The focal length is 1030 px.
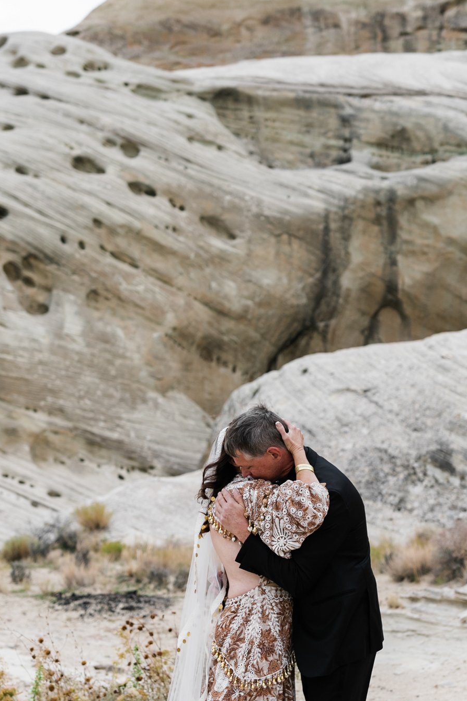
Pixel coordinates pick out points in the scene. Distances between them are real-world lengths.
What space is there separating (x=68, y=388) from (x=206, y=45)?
53.4 ft

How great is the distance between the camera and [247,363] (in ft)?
56.3

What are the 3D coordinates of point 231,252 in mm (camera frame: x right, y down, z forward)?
(-28, -1579, 16842)

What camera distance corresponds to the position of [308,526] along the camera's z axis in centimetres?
348

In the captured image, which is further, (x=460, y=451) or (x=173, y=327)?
(x=173, y=327)

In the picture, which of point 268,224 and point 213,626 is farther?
point 268,224

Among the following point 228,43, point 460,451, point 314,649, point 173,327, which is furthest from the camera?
point 228,43

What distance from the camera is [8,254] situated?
601 inches

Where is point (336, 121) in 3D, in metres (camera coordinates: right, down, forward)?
(1.83, -4.05, 18.45)

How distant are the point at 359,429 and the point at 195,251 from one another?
6358 mm

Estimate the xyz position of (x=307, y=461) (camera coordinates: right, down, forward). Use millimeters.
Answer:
(265, 395, 3650)

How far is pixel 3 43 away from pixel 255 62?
4566 millimetres

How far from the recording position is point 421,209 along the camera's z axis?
17748 millimetres

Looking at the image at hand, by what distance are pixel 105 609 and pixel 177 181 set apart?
30.9 feet

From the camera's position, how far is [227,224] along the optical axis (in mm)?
17039

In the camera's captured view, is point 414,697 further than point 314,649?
Yes

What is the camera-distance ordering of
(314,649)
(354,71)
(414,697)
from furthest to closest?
(354,71)
(414,697)
(314,649)

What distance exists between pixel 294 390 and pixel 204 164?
637 centimetres

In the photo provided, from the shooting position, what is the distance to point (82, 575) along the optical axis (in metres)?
9.77

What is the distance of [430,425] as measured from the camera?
34.7 feet

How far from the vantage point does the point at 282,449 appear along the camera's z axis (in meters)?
3.67

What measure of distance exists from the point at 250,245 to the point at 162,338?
2247 millimetres

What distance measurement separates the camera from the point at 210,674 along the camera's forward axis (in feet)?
12.3
